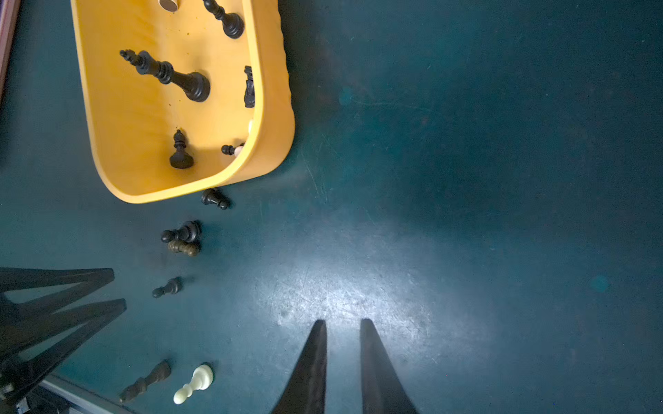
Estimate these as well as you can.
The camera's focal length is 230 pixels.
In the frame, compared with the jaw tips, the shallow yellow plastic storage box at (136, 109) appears higher.
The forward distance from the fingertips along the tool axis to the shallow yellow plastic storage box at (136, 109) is 0.17 m.
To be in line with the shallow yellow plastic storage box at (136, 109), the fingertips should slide 0.19 m to the left.
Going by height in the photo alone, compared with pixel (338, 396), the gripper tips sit higher.
